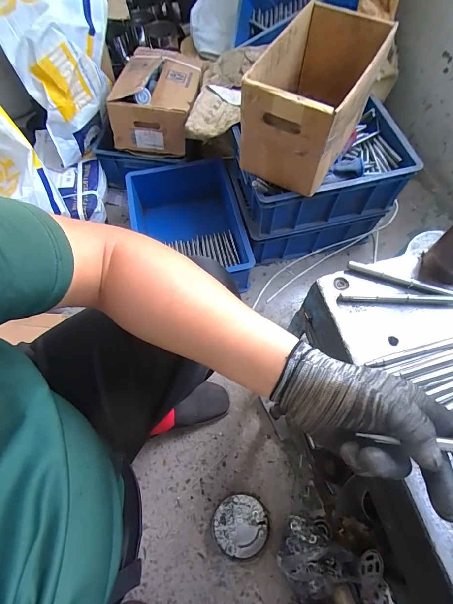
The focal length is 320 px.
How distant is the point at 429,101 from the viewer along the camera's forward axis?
3.527 ft

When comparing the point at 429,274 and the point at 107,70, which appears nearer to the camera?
the point at 429,274

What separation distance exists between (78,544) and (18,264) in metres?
0.255

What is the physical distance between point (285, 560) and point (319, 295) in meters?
0.542

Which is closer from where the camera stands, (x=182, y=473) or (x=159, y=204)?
(x=182, y=473)

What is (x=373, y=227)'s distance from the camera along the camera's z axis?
0.918 metres

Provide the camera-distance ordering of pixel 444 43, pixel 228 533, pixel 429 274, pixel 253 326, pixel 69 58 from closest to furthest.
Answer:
pixel 253 326 < pixel 429 274 < pixel 228 533 < pixel 69 58 < pixel 444 43

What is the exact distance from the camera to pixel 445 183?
1.090 metres

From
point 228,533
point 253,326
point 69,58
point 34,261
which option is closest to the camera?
point 34,261

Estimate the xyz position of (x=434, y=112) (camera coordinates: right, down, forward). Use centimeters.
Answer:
(67.2, -61.2, 106.4)

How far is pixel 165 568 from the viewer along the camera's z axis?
676 mm

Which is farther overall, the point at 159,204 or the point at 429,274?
the point at 159,204

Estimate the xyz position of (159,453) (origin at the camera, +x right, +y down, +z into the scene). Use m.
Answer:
(-0.162, 0.365, 0.769)

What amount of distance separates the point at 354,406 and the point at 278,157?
57.4 cm

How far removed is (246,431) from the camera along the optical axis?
0.785 meters

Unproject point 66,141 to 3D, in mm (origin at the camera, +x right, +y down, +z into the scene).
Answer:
(-472, -471, 949)

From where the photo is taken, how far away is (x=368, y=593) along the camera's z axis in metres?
0.483

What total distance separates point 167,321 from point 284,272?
68.7cm

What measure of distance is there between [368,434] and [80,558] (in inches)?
11.03

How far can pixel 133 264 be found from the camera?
0.330 metres

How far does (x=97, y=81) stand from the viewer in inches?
37.41

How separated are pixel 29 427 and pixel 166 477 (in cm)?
53.4

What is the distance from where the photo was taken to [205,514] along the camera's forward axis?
2.337 feet
